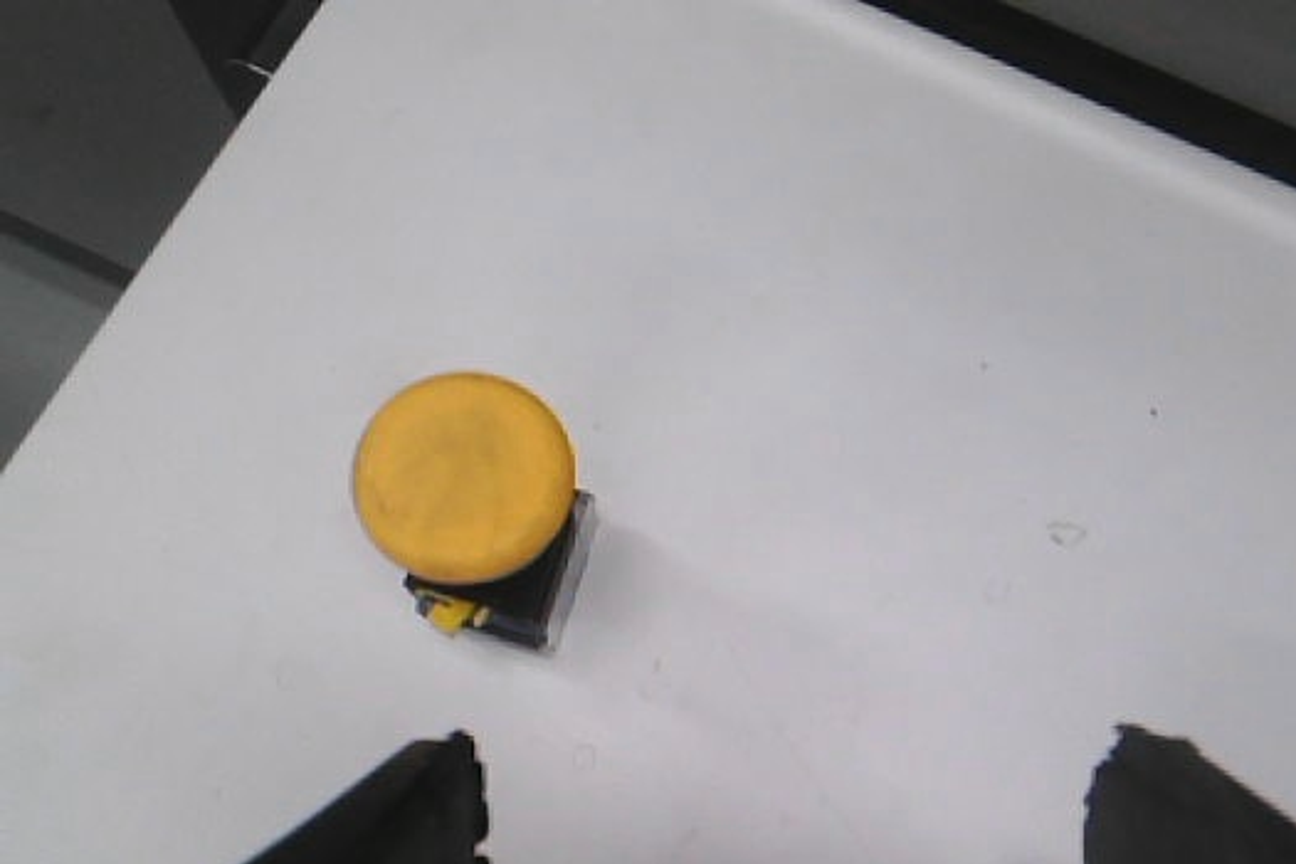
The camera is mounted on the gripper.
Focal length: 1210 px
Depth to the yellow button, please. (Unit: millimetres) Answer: 214 millimetres
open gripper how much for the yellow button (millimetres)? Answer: 38 millimetres
